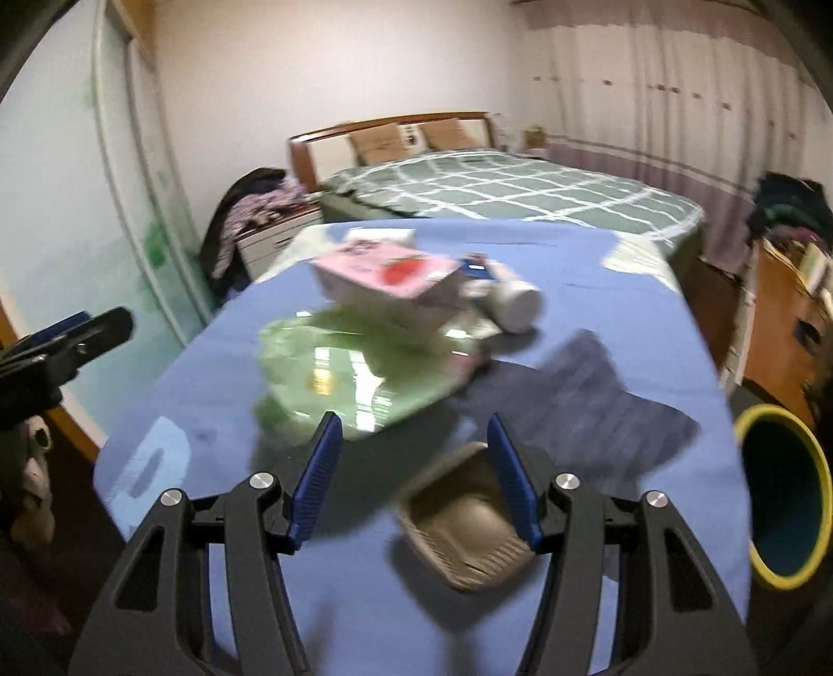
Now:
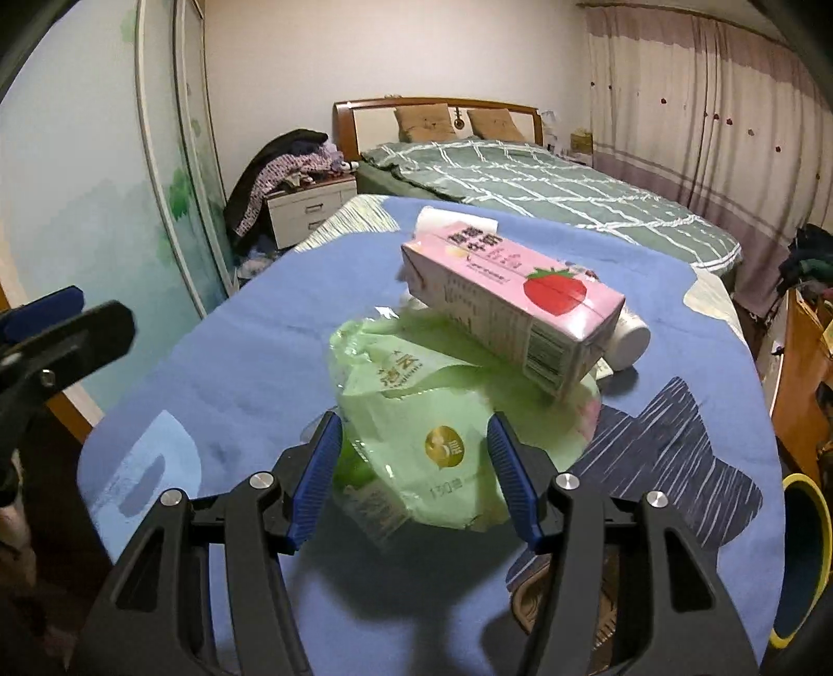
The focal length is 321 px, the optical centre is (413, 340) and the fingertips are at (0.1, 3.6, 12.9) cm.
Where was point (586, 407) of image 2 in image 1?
[453, 354]
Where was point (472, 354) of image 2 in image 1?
[361, 328]
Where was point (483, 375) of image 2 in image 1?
[364, 340]
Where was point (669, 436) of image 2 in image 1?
[576, 380]
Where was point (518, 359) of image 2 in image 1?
[387, 323]
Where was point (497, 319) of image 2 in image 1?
[368, 299]
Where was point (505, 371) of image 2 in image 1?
[381, 334]
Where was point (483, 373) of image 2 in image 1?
[364, 338]
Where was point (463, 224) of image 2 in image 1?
[357, 239]
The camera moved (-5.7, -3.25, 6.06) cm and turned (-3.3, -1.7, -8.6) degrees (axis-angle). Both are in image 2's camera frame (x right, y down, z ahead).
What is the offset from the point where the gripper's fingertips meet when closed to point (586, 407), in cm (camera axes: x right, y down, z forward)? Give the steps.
Match in image 1: (453, 354)
Lens distortion: too large to triangulate
Estimated depth ~ 14.4 cm
Right of the camera ~ 8.9 cm
Down from the camera ~ 3.4 cm
Offset = (right, down, depth) - fingertips = (8.9, 3.4, 14.4) - (0.1, 3.6, 12.9) = (8.8, -0.2, 1.5) cm
Between the fingers? no
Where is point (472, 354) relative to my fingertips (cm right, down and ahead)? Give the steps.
Match in image 1: (361, 328)
Lens distortion: small
Without the rotation = (361, 328) rotated by (3.3, 1.7, 8.6) degrees = (374, 303)
Shift in x = 374 - 472 = -98 px
Pixels from centre = 374 - 413 = -39 px
Depth = (focal length * move right - pixels from centre * move ahead) / shift = (321 * (-5.7) - (-39) * 6.06) / (-98) = (-1829.7 - (-236.34)) / (-98) = -1593.36 / (-98) = 16.3 cm
Right of the camera ~ 3.1 cm
Down from the camera ~ 0.8 cm
Offset = (right, down, depth) - fingertips = (3.1, 0.8, 16.3) - (0.1, 3.6, 12.9) = (3.0, -2.8, 3.4) cm
Between the fingers? no
